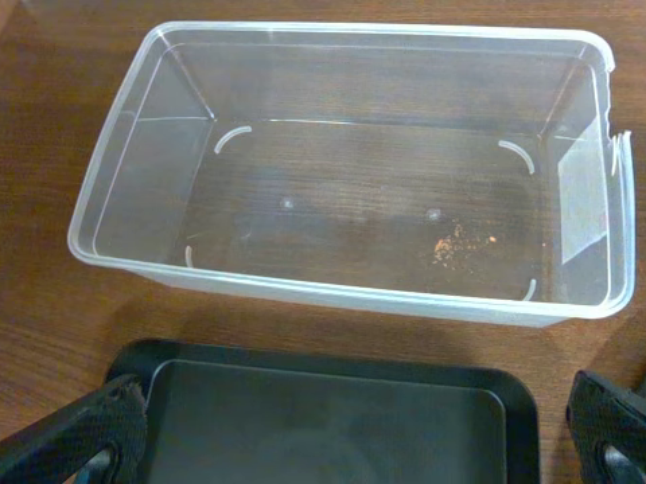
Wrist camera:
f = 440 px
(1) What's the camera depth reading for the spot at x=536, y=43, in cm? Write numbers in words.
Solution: Twenty-seven centimetres.
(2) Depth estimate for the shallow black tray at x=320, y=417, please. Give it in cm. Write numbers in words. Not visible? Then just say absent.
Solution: Thirty centimetres.
